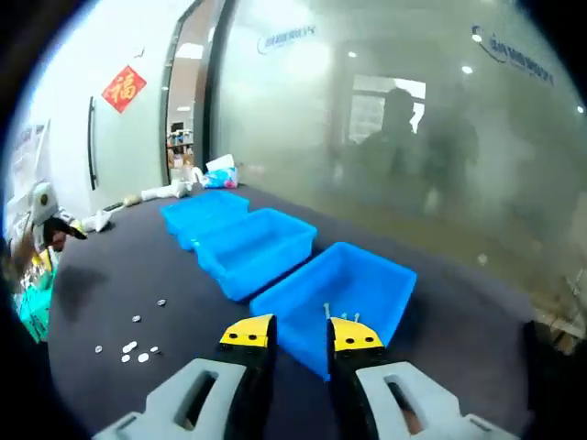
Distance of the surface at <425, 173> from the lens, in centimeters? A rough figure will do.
33 cm
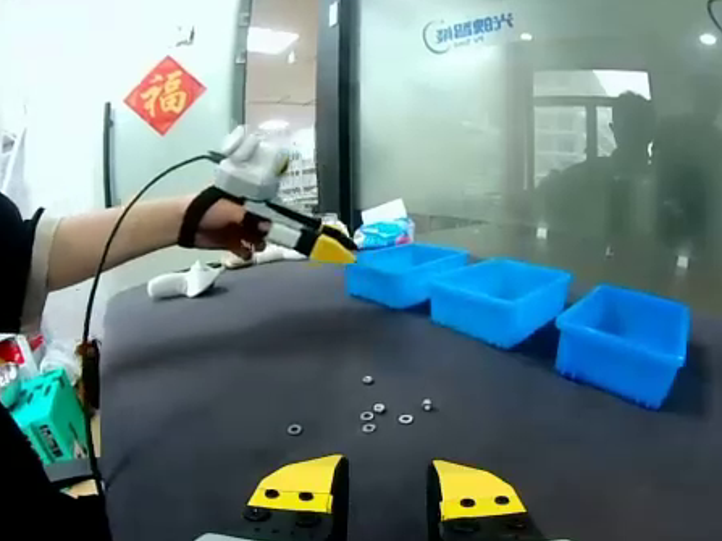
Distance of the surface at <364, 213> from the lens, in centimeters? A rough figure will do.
82 cm
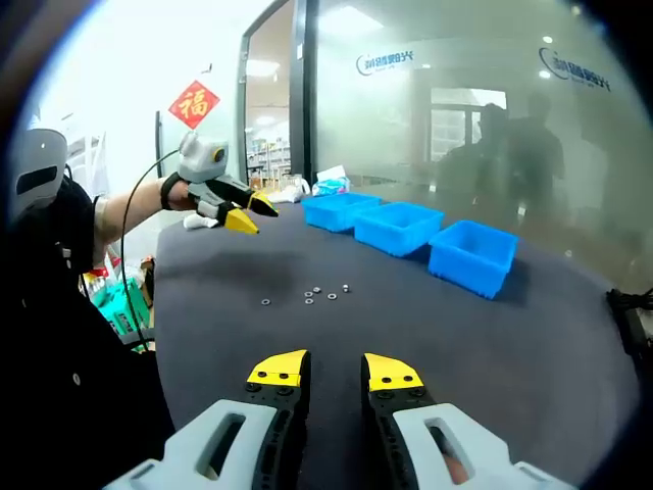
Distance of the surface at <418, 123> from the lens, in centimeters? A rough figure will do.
53 cm
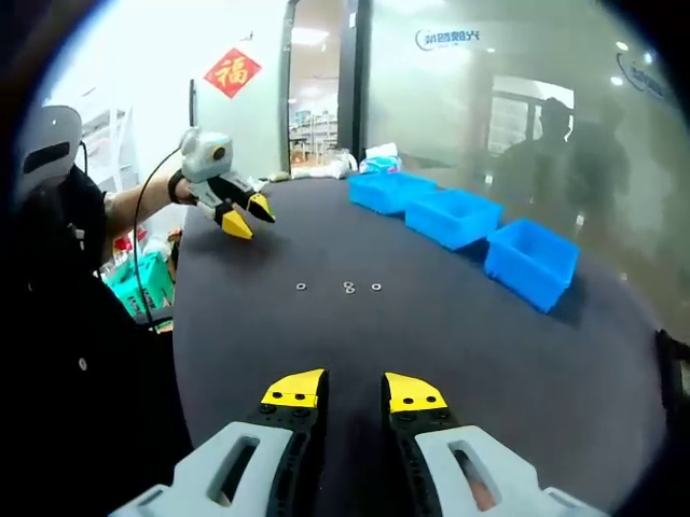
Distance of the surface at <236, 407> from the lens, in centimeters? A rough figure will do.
12 cm
